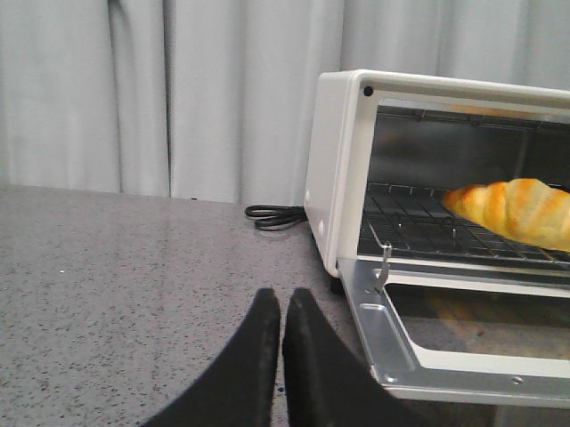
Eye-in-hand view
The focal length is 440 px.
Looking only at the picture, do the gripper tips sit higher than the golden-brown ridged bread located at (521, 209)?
No.
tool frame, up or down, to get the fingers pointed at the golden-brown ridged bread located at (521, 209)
Down.
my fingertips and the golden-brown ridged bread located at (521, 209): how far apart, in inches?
12.3 in.
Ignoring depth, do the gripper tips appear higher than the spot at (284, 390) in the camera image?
Yes.
